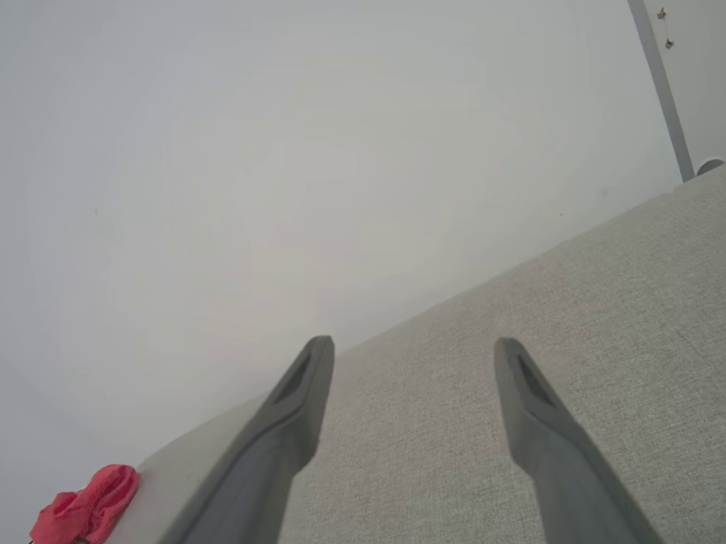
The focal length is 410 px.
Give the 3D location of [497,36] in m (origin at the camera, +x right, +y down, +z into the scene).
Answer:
(0.157, -0.276, 0.464)

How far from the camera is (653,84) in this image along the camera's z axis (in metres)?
0.457

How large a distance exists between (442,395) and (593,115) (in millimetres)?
410

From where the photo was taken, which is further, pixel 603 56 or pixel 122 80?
pixel 122 80

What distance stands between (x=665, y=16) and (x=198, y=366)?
2.961 feet

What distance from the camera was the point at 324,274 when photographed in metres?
0.659

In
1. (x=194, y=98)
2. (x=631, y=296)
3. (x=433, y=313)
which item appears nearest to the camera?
(x=631, y=296)

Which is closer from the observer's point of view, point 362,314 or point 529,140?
point 529,140

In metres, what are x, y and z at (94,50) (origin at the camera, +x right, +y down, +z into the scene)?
(-0.338, -0.281, 0.549)

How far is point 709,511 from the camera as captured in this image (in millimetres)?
156

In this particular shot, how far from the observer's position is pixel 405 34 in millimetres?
480

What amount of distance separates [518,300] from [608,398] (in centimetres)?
14.2

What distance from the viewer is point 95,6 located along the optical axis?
0.523m

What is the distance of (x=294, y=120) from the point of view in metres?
0.550

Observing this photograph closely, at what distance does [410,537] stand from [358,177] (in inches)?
17.54

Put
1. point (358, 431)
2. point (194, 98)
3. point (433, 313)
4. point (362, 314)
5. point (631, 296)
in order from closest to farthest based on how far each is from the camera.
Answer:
point (631, 296) → point (358, 431) → point (433, 313) → point (194, 98) → point (362, 314)

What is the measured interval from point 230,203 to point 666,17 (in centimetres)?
62.5

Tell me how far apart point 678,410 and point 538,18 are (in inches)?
17.54

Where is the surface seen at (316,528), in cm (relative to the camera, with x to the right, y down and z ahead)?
(-3.3, 18.1, 28.9)

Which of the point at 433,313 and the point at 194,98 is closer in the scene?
the point at 433,313

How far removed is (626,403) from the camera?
0.703ft

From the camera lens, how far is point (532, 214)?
1.832 ft

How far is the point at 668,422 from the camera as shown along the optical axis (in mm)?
193
